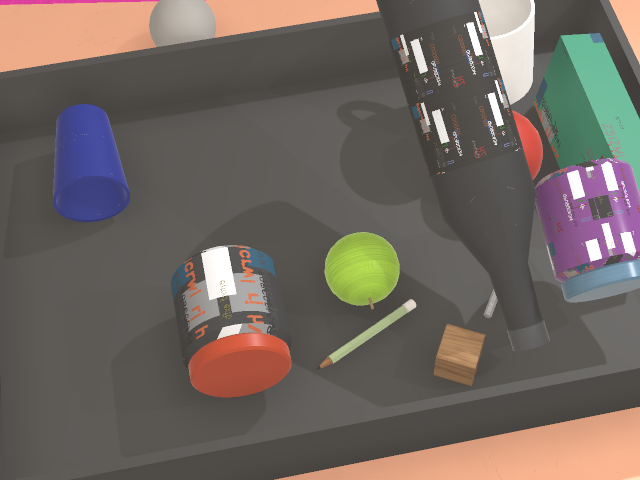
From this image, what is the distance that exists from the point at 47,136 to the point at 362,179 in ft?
0.985

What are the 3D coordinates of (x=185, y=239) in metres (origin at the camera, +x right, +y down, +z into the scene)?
(-0.119, 0.000, 1.021)

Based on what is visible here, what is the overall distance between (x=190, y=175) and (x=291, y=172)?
9.3cm

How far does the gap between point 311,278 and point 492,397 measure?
213 mm

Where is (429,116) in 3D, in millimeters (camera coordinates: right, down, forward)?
(83, -94, 880)

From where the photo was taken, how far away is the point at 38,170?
106.6cm

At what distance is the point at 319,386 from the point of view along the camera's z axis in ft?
3.083

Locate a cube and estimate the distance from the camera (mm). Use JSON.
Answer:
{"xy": [459, 354], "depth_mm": 918}

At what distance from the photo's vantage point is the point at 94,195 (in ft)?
3.418

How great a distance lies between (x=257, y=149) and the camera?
1075mm

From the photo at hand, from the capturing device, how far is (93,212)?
1.034 metres

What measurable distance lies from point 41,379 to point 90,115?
0.789ft

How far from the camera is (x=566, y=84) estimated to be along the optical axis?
3.348 feet

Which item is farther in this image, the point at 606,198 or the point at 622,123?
the point at 622,123

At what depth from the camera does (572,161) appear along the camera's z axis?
1.024m

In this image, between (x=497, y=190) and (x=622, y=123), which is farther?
(x=622, y=123)

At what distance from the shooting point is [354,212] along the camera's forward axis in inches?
40.71

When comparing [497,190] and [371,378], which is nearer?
[497,190]
